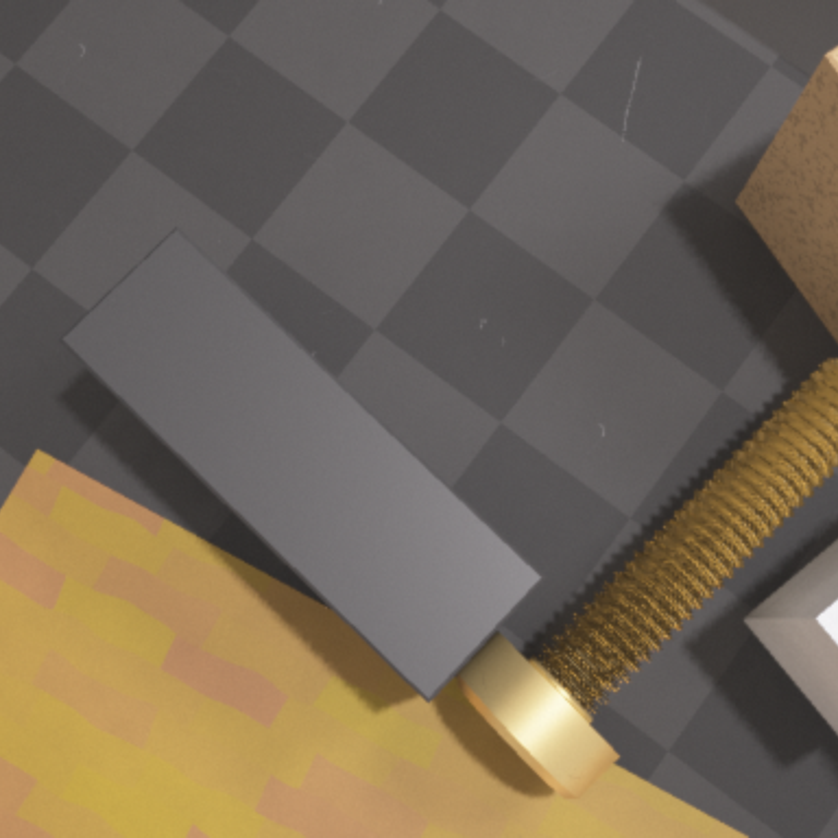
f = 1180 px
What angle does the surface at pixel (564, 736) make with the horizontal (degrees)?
17 degrees
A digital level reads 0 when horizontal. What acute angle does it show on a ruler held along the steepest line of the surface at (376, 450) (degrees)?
0 degrees
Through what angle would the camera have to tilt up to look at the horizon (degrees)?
80 degrees
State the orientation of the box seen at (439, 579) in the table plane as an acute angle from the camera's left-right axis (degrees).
44 degrees
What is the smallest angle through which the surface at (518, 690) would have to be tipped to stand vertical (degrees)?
66 degrees
